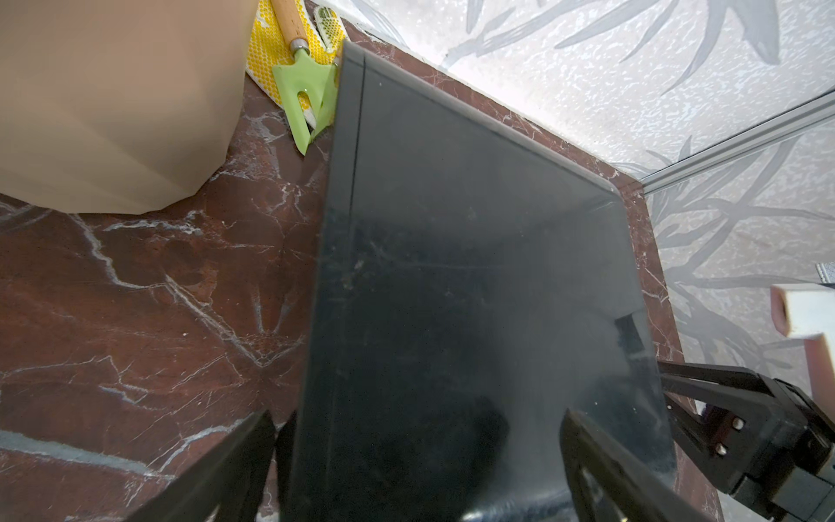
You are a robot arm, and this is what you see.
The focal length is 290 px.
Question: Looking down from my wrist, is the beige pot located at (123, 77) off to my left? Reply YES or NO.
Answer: YES.

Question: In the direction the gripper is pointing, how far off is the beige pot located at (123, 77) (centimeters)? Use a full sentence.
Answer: In the gripper's forward direction, the gap from the tips to the beige pot located at (123, 77) measures 5.8 cm.

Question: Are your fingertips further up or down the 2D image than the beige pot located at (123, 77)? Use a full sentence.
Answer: In the 2D image, the fingertips appear further down.

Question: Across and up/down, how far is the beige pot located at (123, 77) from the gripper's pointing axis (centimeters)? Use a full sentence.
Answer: To center the beige pot located at (123, 77) on the tool axis, the gripper moves 10.4 cm left and 9.5 cm up.

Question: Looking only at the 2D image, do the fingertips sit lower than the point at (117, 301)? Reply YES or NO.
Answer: YES.

